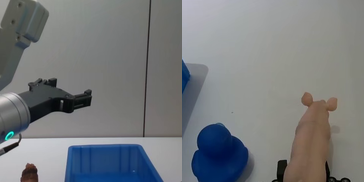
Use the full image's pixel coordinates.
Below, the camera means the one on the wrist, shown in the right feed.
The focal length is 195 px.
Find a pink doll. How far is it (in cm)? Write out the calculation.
Location: (312, 138)
Opposite edges: (292, 145), (329, 153)
Apparent span = √((329 - 292)² + (153 - 145)²) = 38 px
Real span ≈ 3.0 cm
Distance from the camera = focal length × real span / apparent span = 195 × 3.0 / 38 = 15.4 cm
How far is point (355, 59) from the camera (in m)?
0.273
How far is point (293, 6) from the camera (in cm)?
35.3
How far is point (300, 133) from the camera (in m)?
0.156
